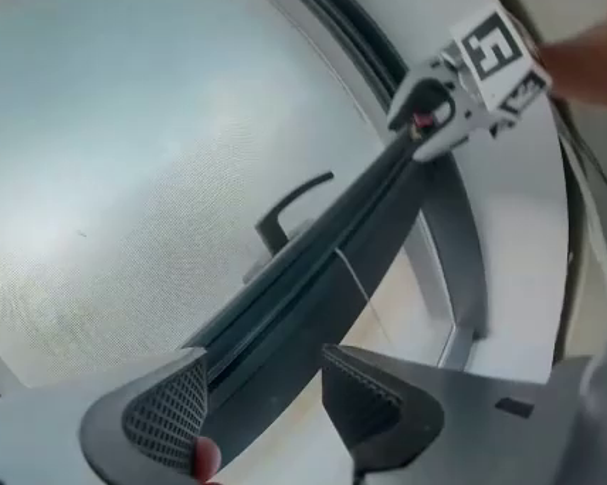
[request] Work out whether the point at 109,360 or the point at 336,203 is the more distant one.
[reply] Probably the point at 336,203.
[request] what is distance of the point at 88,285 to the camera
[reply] The camera is 143 mm from the point at 88,285.
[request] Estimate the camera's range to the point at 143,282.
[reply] 178 mm from the camera.
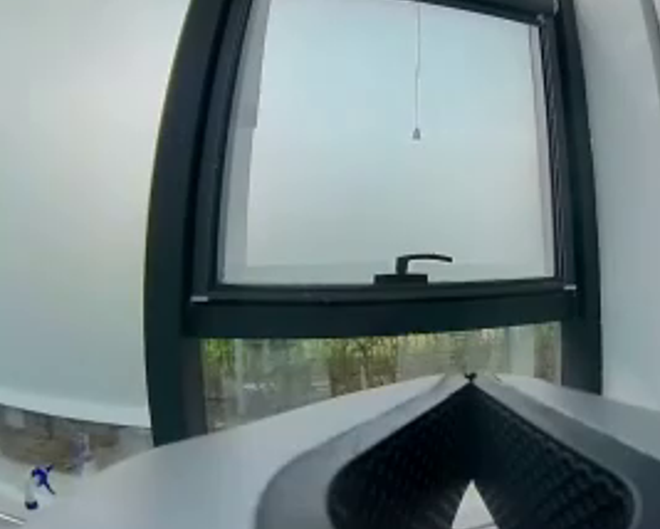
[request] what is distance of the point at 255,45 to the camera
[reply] The camera is 844 mm from the point at 255,45.
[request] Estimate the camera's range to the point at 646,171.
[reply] 540 mm from the camera.
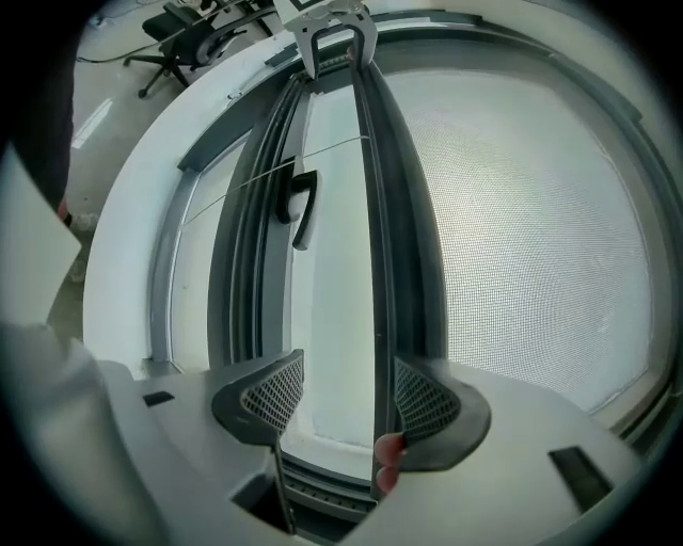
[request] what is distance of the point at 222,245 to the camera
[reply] The camera is 183 mm from the point at 222,245.
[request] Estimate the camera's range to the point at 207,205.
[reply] 466 mm from the camera.
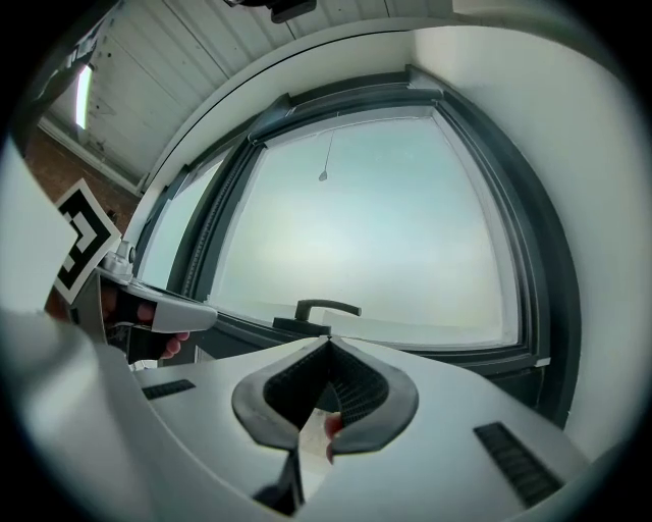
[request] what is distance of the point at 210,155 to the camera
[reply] The camera is 1228 mm from the point at 210,155.
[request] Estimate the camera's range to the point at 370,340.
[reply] 250 mm from the camera.
